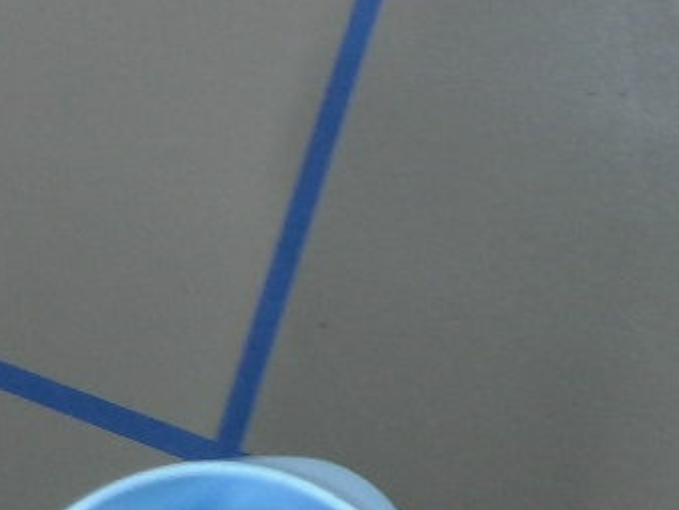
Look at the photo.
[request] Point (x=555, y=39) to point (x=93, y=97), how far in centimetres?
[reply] 17.9 cm.
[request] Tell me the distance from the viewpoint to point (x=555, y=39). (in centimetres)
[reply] 33.3 cm.
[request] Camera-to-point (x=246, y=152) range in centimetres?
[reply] 35.1 cm.
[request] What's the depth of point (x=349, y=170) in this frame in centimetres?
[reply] 34.4 cm.
